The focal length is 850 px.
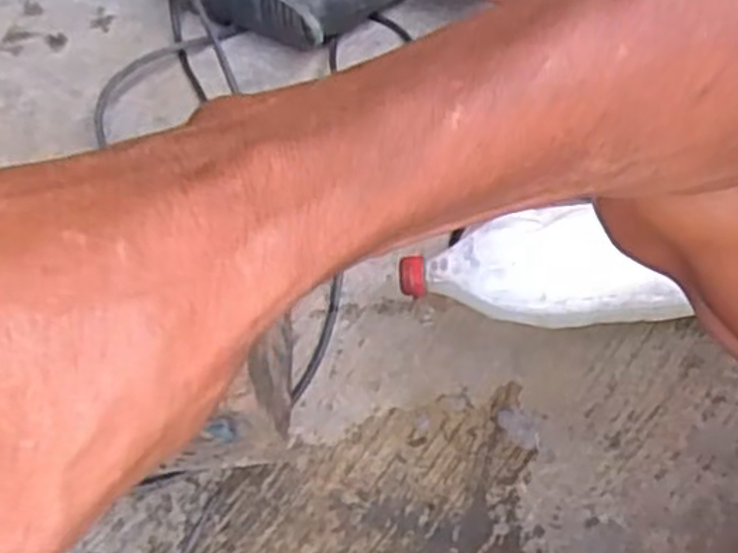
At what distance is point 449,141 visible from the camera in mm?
193

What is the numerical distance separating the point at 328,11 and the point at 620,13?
0.587 m

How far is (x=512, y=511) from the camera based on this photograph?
0.590 meters

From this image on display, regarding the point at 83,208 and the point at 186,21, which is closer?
the point at 83,208

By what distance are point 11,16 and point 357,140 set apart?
79.9 centimetres

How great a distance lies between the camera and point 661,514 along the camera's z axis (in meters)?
0.571

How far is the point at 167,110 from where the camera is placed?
0.813 metres

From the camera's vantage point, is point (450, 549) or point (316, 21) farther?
point (316, 21)

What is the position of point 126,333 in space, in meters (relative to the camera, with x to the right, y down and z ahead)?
(-0.045, 0.012, 0.173)

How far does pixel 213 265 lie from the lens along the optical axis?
179mm

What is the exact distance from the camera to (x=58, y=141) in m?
0.816

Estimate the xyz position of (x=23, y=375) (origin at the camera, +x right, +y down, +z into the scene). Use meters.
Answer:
(-0.061, 0.019, 0.168)

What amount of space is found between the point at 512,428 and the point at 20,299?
0.494 metres

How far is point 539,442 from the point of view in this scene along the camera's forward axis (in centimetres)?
61.2

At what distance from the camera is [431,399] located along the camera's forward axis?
0.640 metres

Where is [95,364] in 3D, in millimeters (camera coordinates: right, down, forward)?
(-50, 17, 172)

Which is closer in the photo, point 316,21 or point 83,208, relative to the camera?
point 83,208

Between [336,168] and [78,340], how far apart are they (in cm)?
6.1

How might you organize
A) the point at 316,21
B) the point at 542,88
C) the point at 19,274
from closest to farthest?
the point at 19,274, the point at 542,88, the point at 316,21

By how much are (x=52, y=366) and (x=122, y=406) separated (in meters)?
0.014

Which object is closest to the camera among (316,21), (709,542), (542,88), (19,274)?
(19,274)

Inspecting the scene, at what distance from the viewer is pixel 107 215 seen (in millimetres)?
179
